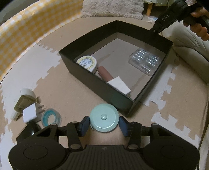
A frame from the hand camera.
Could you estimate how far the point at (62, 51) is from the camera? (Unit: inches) 7.0 in
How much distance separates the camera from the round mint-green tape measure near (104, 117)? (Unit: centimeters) 14.7 cm
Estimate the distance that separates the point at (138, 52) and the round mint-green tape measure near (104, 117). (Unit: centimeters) 18.5 cm
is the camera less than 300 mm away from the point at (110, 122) yes
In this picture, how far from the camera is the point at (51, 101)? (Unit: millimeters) 200 mm
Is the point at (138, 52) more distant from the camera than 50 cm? no
